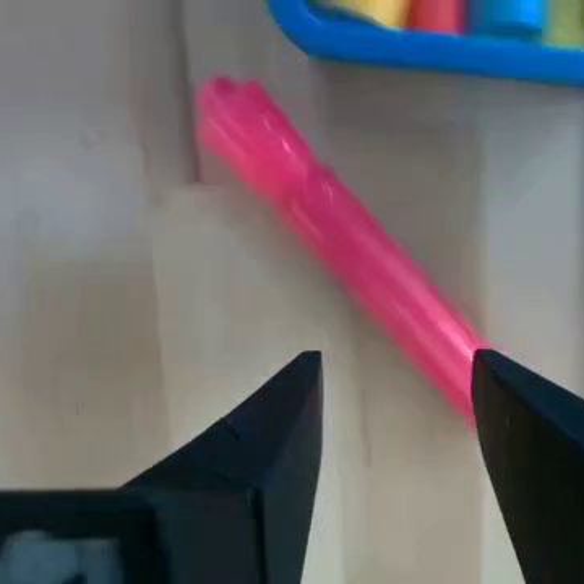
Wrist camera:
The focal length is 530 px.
Does a band rising from the image's bottom edge touch the yellow marker at (578, 30) before it touches the pink marker at (247, 130)?
no
To line the pink marker at (247, 130) up horizontally with the yellow marker at (578, 30) in the image, which way should it slide, right or left?
right
If a banner gradually covered the image from the top down, which of the pink marker at (247, 130) or the yellow marker at (578, 30) would be hidden first?
the yellow marker
Starting above the pink marker at (247, 130), does the gripper need to move left in the image to reach the yellow marker at (578, 30)?
no
